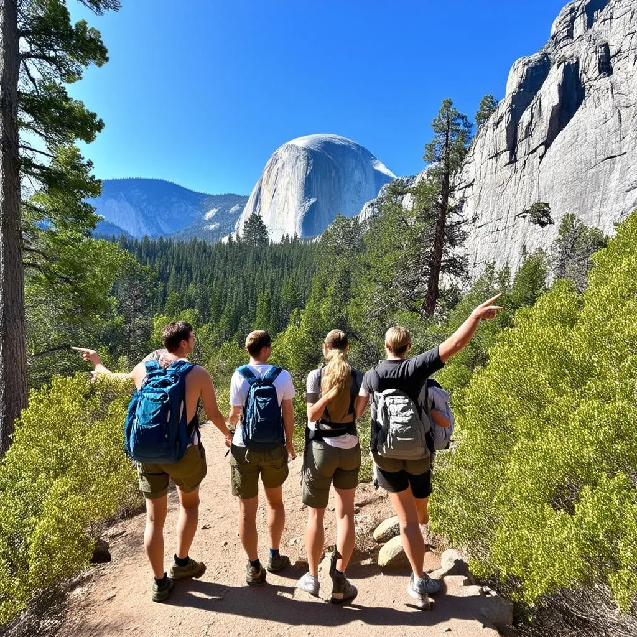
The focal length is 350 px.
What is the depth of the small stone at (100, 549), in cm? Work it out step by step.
Endpoints: (100, 538), (100, 564)
Real size ≈ 32.0 cm
Size in the image = 564 - 538 = 26 px
Distance from the camera = focal length * real size / size in the image = 350 * 32.0 / 26 = 430.8 cm
